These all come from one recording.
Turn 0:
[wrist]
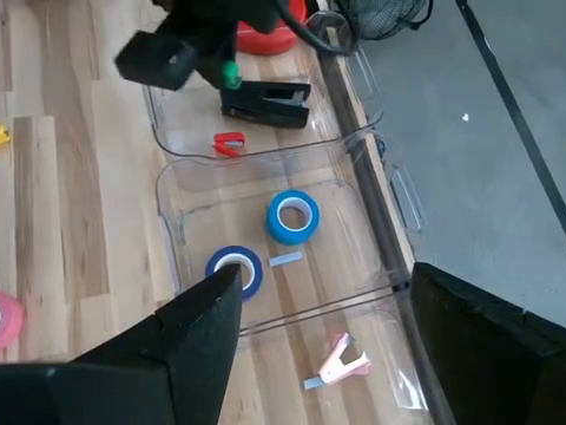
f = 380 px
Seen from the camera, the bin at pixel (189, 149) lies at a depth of 0.491 m.
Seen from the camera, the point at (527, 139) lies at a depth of 1.771 m.
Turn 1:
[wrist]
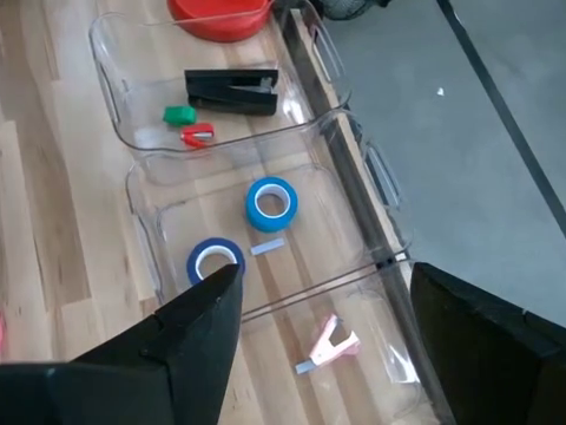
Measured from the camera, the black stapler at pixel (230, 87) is 0.489 m away.
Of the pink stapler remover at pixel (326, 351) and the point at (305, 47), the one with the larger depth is the point at (305, 47).
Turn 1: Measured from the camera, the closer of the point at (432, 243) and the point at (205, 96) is the point at (205, 96).
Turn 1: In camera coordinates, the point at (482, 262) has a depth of 1.494 m.
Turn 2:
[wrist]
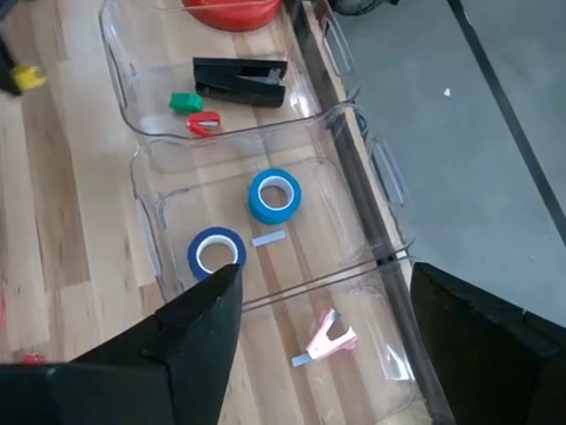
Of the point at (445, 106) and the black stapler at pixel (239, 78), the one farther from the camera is the point at (445, 106).
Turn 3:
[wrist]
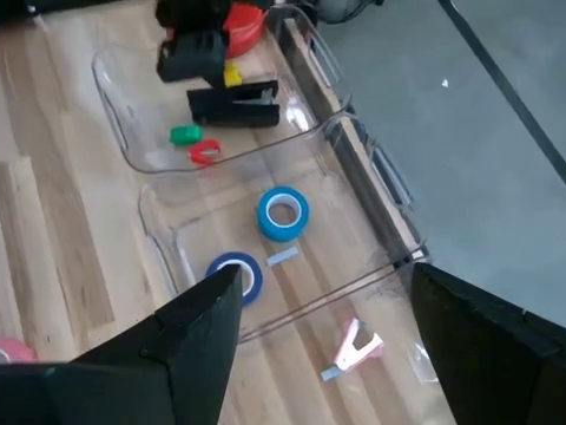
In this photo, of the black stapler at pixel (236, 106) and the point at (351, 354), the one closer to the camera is the point at (351, 354).
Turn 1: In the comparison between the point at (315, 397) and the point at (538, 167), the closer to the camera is the point at (315, 397).
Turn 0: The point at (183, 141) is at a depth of 0.493 m.
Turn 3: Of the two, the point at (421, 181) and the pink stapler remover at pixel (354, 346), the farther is the point at (421, 181).
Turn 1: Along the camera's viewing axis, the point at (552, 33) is 2.064 m out.
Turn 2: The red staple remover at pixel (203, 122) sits 0.473 m from the camera.
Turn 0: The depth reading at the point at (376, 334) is 0.447 m.
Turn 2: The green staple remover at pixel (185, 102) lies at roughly 0.468 m from the camera.
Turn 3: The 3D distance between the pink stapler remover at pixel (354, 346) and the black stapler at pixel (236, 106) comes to 0.328 m.
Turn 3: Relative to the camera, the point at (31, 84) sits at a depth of 0.510 m.
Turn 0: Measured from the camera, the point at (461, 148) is 1.680 m away.
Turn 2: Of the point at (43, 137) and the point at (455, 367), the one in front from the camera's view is the point at (455, 367).
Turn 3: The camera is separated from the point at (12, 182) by 0.460 m.
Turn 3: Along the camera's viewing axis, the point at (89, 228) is 0.450 m out.
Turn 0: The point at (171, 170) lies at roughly 0.477 m from the camera.
